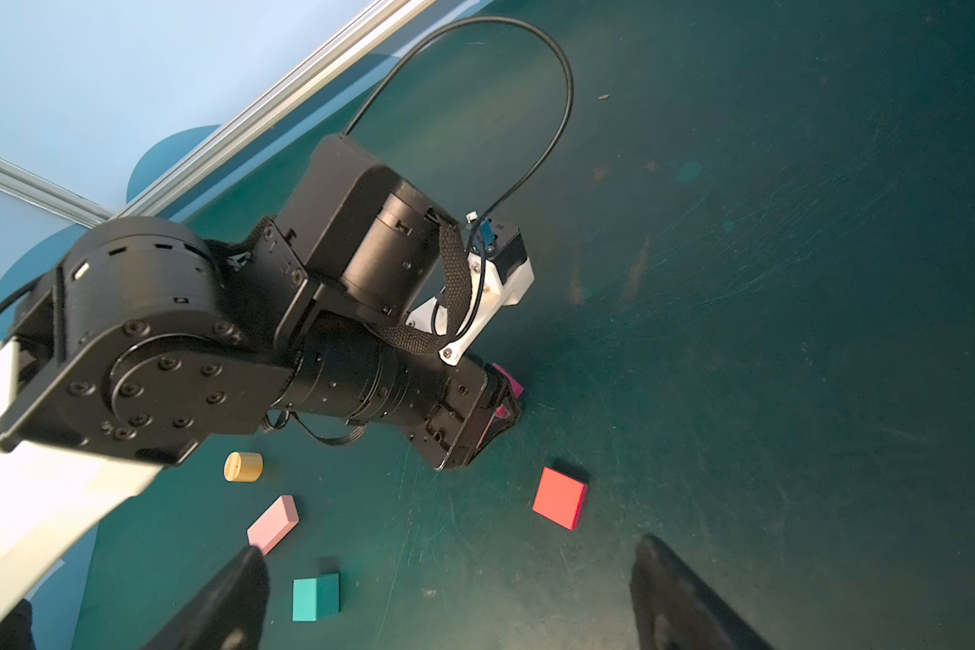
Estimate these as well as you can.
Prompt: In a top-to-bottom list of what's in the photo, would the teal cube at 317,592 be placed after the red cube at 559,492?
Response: yes

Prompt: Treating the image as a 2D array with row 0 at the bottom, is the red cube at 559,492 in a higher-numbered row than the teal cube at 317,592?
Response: yes

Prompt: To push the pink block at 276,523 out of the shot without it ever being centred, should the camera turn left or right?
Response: right

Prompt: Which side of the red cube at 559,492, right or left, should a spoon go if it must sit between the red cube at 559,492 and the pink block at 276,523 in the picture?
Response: left

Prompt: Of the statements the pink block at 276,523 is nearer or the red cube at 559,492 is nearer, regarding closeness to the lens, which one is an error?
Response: the pink block is nearer

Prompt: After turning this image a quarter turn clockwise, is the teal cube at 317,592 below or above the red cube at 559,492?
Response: above

